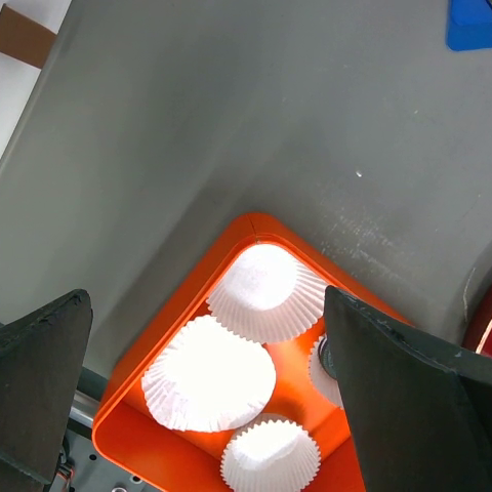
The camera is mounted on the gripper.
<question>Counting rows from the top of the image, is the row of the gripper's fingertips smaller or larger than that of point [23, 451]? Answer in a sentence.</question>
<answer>The row number is smaller for the gripper's fingertips.</answer>
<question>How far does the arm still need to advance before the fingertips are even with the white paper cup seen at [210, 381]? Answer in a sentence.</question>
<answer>In the pointing direction, the distance still to close between the jaws and the white paper cup seen at [210, 381] is 32 millimeters.</answer>
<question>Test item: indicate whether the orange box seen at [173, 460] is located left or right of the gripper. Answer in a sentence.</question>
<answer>From the hand's current position, the orange box seen at [173, 460] is to the left.</answer>
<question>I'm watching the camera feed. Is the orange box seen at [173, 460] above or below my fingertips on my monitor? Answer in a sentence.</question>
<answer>The orange box seen at [173, 460] appears below the fingertips in the photo.</answer>
